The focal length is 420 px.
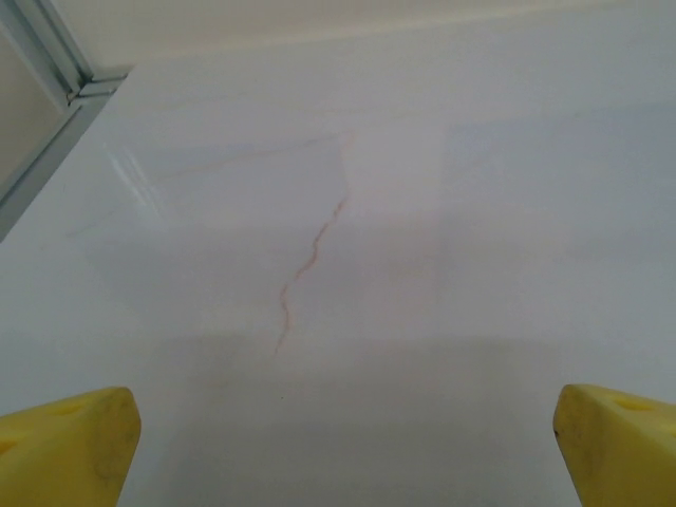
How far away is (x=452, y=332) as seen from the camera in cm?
16.8

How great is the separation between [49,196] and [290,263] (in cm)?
18.6

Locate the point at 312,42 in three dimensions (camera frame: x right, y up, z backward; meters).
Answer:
(-0.024, 0.192, -0.378)

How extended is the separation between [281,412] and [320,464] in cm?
2.4

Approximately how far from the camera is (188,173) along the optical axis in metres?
0.27

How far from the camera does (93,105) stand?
0.40 metres

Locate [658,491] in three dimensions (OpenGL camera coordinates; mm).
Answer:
(50, -38, -65)

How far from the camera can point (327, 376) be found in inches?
6.41

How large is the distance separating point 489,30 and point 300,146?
0.21 metres

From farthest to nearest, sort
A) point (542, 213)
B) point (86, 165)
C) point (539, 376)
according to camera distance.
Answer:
point (86, 165)
point (542, 213)
point (539, 376)

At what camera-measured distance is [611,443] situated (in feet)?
0.25

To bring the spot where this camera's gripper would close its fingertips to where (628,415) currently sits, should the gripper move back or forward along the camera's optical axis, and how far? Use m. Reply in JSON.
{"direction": "back", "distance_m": 0.020}

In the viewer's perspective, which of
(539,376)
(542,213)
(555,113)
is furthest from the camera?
(555,113)

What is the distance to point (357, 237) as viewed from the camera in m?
0.21

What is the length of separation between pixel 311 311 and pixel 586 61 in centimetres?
27.2

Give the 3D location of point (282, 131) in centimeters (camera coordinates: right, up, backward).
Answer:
(-3.9, 8.3, -28.5)

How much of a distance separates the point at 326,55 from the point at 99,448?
34.6cm

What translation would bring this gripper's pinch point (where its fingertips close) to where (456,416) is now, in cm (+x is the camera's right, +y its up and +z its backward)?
(4.0, -2.3, -5.3)

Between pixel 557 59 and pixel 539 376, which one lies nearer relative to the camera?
pixel 539 376

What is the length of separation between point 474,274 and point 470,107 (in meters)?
0.14

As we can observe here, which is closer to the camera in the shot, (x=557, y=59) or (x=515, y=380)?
(x=515, y=380)

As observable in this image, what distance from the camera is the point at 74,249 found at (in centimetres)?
23.3

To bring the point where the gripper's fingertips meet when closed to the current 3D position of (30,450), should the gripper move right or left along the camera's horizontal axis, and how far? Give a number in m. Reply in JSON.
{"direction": "left", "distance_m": 0.053}

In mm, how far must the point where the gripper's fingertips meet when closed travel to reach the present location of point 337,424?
63

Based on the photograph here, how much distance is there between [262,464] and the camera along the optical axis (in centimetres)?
14.4

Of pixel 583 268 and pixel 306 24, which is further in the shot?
pixel 306 24

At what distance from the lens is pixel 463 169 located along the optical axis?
233 millimetres
